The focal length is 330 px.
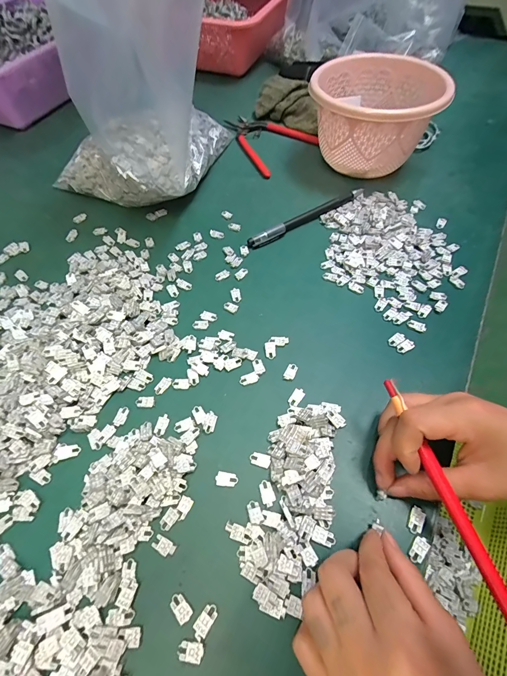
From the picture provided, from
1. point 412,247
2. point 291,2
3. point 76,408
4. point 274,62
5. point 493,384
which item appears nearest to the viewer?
point 76,408

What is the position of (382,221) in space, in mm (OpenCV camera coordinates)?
(140, -127, 354)

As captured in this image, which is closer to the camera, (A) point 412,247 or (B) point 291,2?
(A) point 412,247

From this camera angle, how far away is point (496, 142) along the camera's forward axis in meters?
0.452

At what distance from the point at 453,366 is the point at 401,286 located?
0.088 metres

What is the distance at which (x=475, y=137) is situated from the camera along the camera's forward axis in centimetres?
45.6

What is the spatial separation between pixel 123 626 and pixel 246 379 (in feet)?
0.544

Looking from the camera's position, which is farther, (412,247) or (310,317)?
(412,247)

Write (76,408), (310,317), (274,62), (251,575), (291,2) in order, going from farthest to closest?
(274,62)
(291,2)
(310,317)
(76,408)
(251,575)

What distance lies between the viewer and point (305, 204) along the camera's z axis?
383mm

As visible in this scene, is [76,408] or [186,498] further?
[76,408]

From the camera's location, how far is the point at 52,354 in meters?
0.263

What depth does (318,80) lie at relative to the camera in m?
0.363

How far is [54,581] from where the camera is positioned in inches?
7.56

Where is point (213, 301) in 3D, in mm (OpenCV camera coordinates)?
(-38, -35, 309)

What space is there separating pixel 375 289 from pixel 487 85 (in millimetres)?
514

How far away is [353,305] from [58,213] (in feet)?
1.167

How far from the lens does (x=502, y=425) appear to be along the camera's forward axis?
18.0 cm

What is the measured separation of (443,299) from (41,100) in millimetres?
601

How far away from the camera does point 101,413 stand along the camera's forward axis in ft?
0.826

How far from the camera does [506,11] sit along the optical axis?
1.940ft

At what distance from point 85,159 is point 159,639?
460 millimetres

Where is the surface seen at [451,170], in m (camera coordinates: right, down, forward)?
(0.251, -0.213, 0.414)
